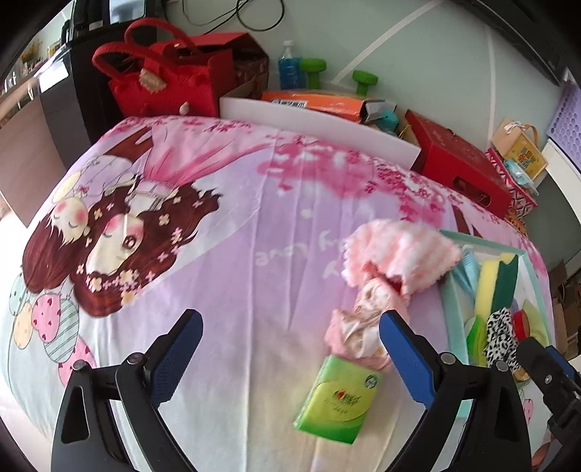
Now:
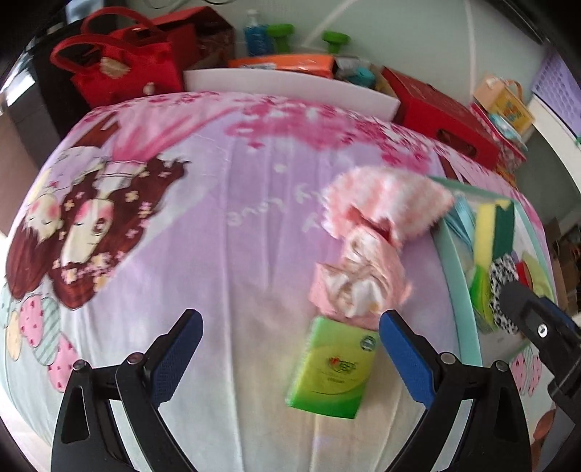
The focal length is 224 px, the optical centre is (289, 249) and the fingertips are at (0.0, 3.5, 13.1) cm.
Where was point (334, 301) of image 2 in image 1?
[346, 343]
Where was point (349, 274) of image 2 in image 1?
[361, 321]
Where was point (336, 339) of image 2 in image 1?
[344, 376]
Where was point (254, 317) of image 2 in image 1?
[273, 351]
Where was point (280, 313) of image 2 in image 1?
[297, 349]
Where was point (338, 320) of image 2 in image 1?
[348, 359]
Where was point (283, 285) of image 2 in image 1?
[302, 325]
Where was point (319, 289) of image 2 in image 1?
[333, 332]
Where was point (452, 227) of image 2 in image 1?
[458, 279]
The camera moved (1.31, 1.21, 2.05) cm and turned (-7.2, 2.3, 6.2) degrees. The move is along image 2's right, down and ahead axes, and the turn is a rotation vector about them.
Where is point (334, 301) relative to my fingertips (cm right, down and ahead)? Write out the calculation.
Match in image 1: (346, 343)
Lens distortion: small
With the camera's turn undone = (346, 343) rotated by (7.2, -2.3, -6.2) degrees = (342, 305)
Disparity in x = 342 - 334 = 8 px, too small to triangulate
Depth by eye ≈ 14.3 cm
Right of the camera ≈ 3.0 cm
Down from the camera ≈ 3.4 cm
Offset = (right, down, depth) - fingertips = (3.0, 3.4, 14.3) - (0.0, 3.5, 13.1) = (3.0, -0.1, 1.2) cm
If I closed now, would that point be between the fingertips? maybe
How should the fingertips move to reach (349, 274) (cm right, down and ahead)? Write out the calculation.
Match in image 1: (361, 321)
Lens distortion: small
With the camera's turn undone = (361, 321) rotated by (7.2, -2.3, -6.2) degrees = (355, 283)
Disparity in y = 283 - 274 = 9 px, too small to triangulate
Depth by eye ≈ 14.7 cm
Right of the camera = (x - centre x) * depth / focal length = (349 - 289) * 14.7 / 224 = 3.9 cm
Down from the camera = (y - centre y) * depth / focal length = (274 - 249) * 14.7 / 224 = 1.6 cm
Offset = (right, down, depth) - fingertips = (3.9, 1.6, 14.7) - (0.0, 3.5, 13.1) = (3.9, -1.9, 1.6) cm
If I closed now, would that point be between the fingertips? no
